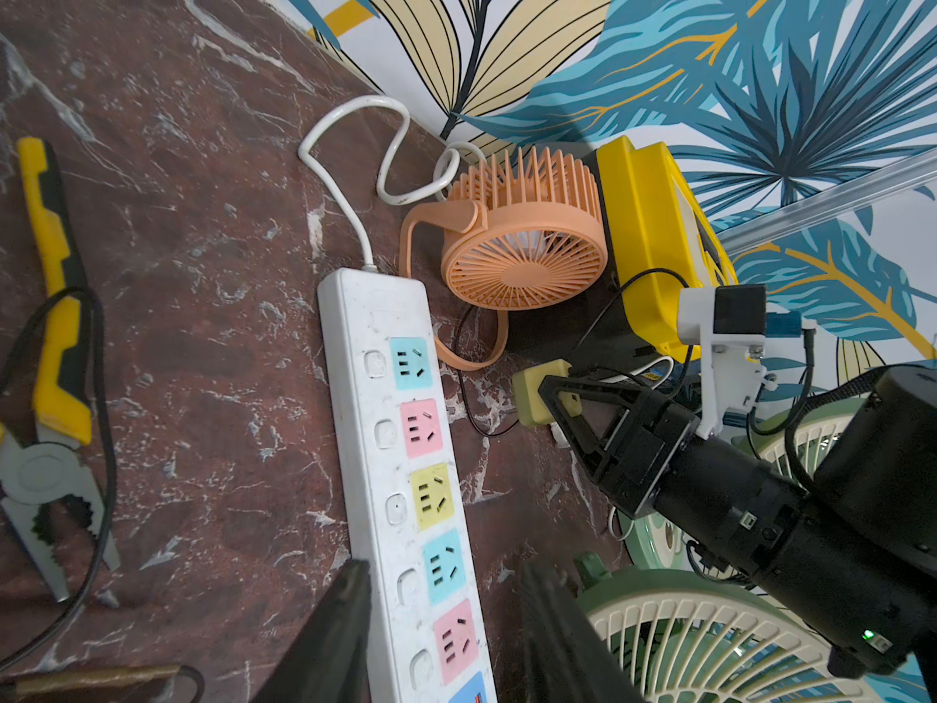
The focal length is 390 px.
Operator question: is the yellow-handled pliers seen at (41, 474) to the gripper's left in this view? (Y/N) Y
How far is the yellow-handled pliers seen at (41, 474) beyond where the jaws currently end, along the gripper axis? Close to 4.9 centimetres.
